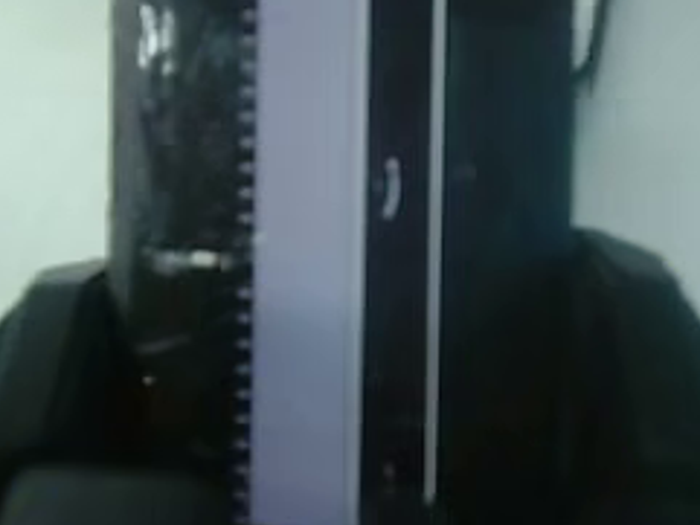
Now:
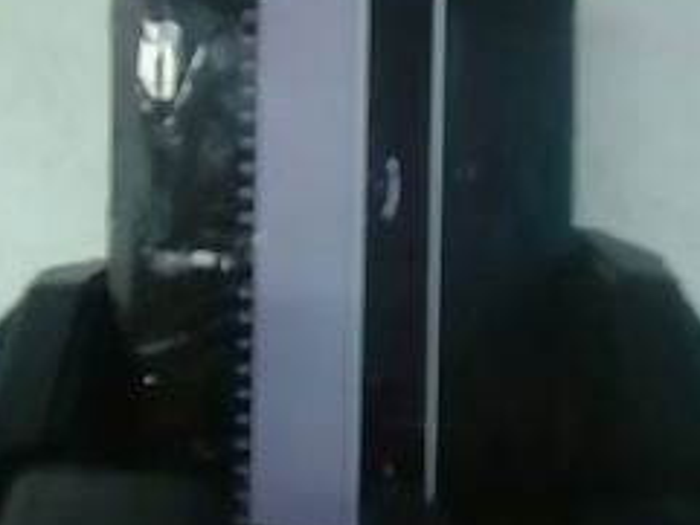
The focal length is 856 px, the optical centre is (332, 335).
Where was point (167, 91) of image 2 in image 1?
moved
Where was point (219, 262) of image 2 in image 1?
moved
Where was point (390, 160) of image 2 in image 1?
moved
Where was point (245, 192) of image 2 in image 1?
moved
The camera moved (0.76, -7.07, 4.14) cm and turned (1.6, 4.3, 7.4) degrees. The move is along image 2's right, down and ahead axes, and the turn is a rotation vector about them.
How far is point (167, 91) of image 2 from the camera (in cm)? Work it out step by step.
Same point in image 1: it moved, so can't triangulate
Depth by eye ≈ 9.9 cm
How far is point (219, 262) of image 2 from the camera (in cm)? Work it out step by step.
Same point in image 1: it moved, so can't triangulate
Depth by eye ≈ 9.7 cm
